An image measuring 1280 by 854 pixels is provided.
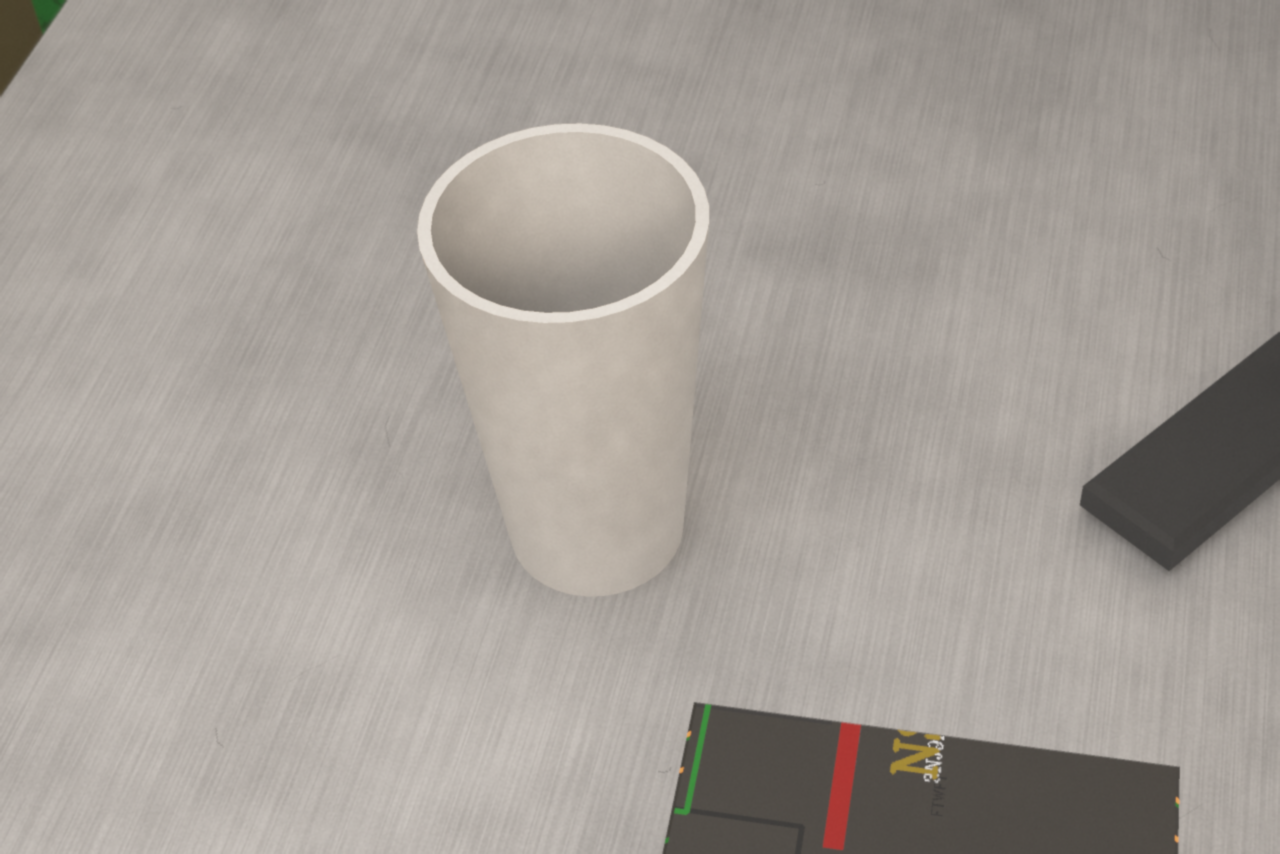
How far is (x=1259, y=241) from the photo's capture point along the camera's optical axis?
0.594m

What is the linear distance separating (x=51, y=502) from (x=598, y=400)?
0.600 ft

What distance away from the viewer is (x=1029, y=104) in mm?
641

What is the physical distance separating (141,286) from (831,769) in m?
0.296

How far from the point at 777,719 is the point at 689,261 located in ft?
0.333

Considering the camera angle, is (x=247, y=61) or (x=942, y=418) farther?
(x=247, y=61)

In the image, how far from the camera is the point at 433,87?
663mm

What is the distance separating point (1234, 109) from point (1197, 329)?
10.0cm

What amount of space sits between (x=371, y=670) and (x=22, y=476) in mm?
125

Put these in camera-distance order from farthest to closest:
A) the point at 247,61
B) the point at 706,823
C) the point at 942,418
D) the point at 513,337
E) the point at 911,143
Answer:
the point at 247,61 > the point at 911,143 > the point at 942,418 > the point at 513,337 > the point at 706,823

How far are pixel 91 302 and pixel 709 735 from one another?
278 mm

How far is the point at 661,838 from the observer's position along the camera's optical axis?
47.2cm

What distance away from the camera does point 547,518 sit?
49.4 centimetres

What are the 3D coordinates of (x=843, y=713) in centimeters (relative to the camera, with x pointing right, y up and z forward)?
(5.0, -7.0, 49.2)

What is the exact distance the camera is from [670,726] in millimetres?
492

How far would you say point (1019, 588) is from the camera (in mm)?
515

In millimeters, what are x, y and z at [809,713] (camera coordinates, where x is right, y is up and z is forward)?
(42, -70, 493)

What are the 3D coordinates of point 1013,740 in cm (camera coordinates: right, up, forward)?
(9.0, -7.6, 48.5)

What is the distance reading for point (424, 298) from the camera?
1.957 feet

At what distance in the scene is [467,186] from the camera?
0.469 meters

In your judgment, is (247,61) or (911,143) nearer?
(911,143)

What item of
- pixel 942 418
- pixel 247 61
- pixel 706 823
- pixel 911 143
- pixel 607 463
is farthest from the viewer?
pixel 247 61
